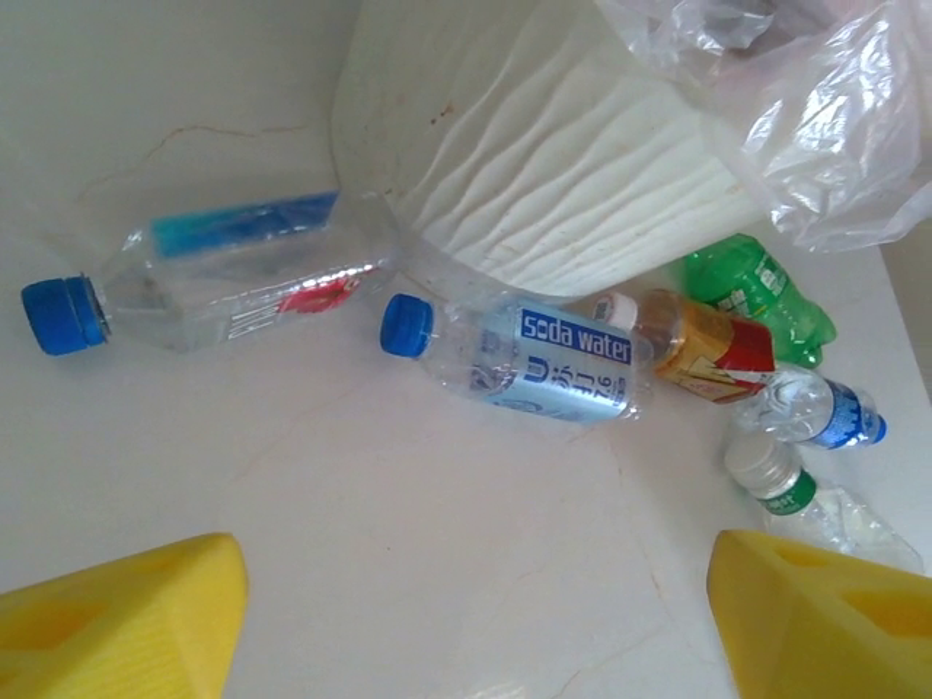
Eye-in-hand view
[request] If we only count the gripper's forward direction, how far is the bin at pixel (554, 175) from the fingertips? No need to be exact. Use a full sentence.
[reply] Along the gripper's pointing direction, the bin at pixel (554, 175) lies ahead of the fingertips by 16 cm.
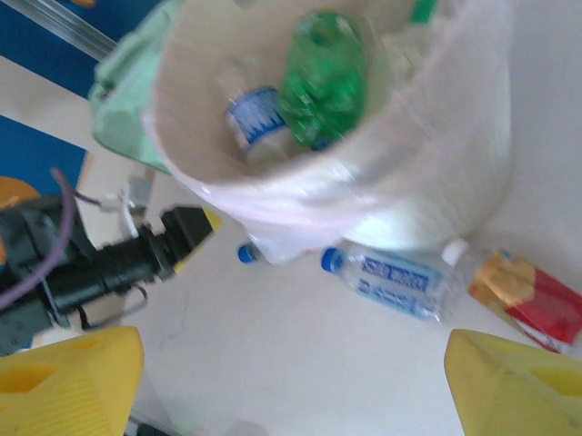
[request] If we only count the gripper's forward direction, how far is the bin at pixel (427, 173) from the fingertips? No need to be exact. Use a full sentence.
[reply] Along the gripper's pointing direction, the bin at pixel (427, 173) lies ahead of the fingertips by 12 cm.
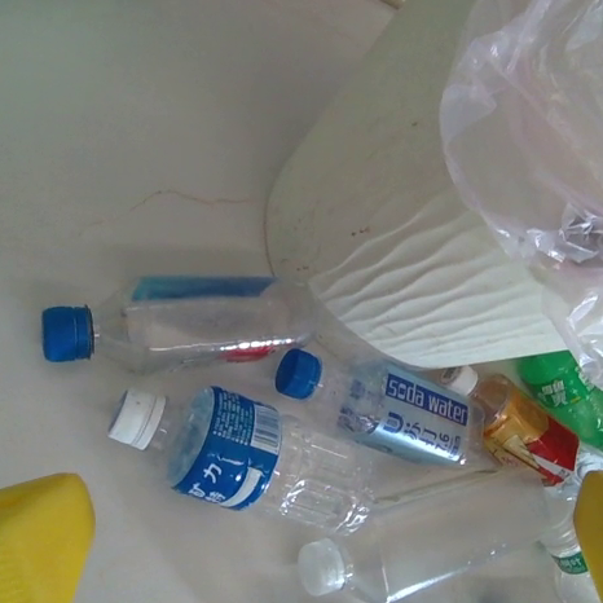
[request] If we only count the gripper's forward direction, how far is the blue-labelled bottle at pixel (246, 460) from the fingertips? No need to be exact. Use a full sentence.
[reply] Along the gripper's pointing direction, the blue-labelled bottle at pixel (246, 460) lies ahead of the fingertips by 15 cm.
